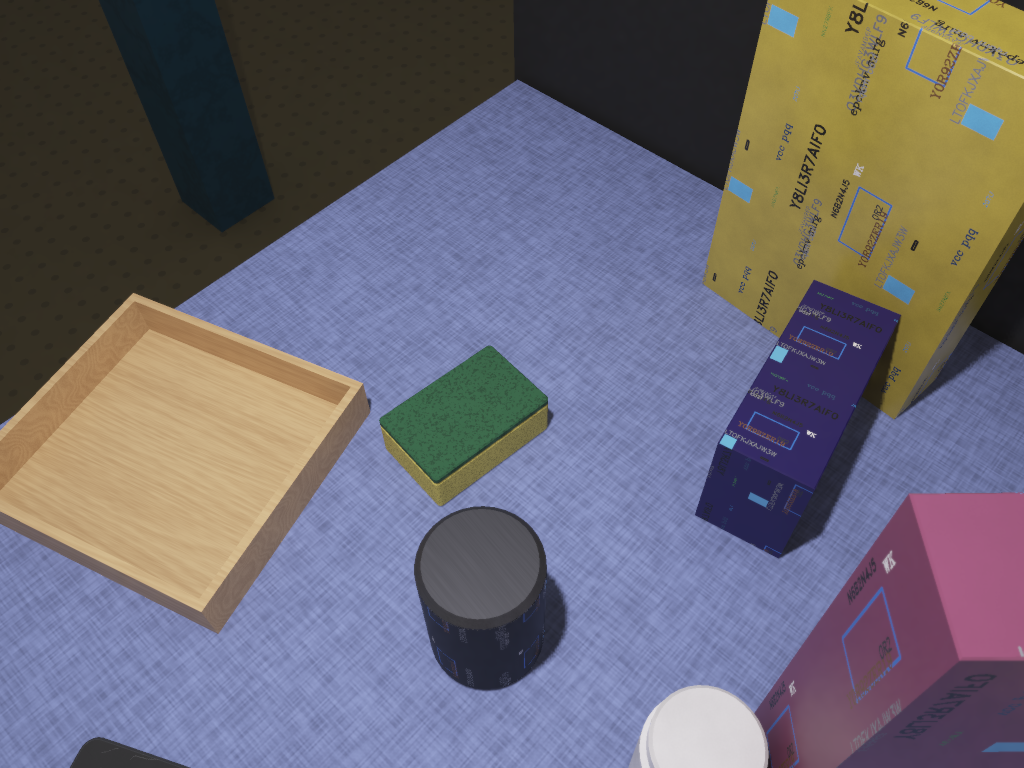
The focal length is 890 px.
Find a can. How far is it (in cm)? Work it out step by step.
Location: (483, 595)
Edges: (419, 597), (545, 597)
Size in the image = 545 - 419 = 126 px
True size ≈ 6.9 cm
Depth = focal length · true size / size in the image = 890 · 6.9 / 126 = 48.7 cm
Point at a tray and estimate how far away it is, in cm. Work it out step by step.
Location: (174, 456)
Edges: (106, 577), (230, 331)
Size in the image = √((230 - 106)² + (577 - 331)²) = 275 px
True size ≈ 20.1 cm
Depth = focal length · true size / size in the image = 890 · 20.1 / 275 = 65.1 cm
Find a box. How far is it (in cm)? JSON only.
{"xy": [794, 417], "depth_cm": 56.0}
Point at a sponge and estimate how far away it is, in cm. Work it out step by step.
Location: (464, 424)
Edges: (403, 467), (525, 377)
Size in the image = √((525 - 403)² + (467 - 377)²) = 152 px
True size ≈ 11.0 cm
Depth = focal length · true size / size in the image = 890 · 11.0 / 152 = 64.4 cm
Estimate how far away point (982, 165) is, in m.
0.50
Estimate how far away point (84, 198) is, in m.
2.08
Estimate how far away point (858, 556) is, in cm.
60.8
